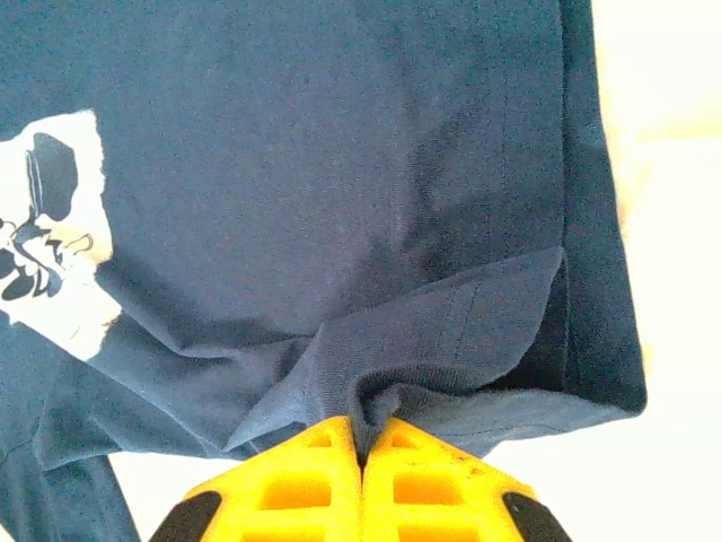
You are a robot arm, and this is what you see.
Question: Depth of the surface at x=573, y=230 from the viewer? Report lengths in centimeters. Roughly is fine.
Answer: The surface at x=573, y=230 has a depth from the camera of 15cm.

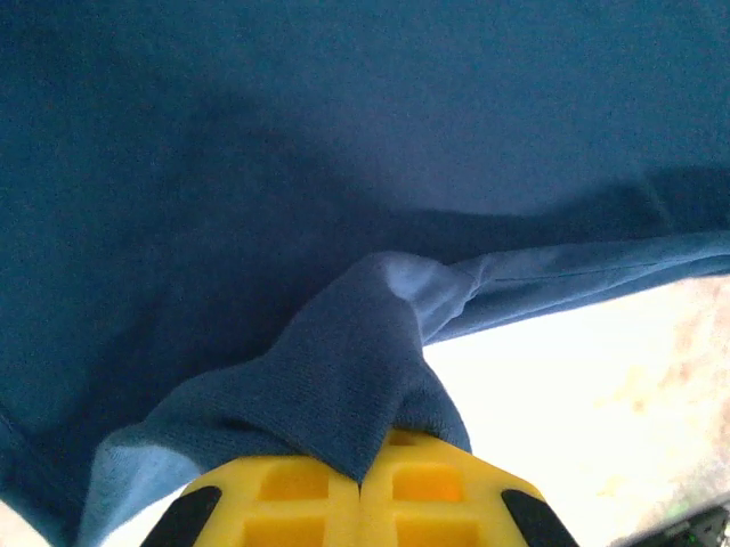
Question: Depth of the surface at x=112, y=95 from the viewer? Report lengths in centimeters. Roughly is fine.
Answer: The surface at x=112, y=95 has a depth from the camera of 18cm.

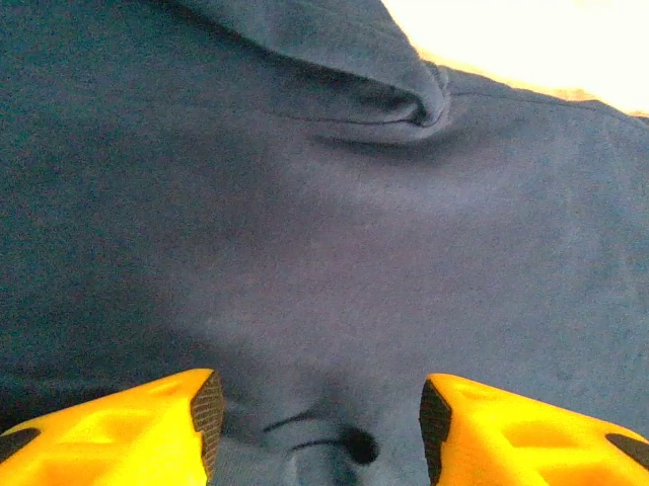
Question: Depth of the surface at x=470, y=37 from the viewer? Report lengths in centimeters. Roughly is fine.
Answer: The surface at x=470, y=37 has a depth from the camera of 17cm.

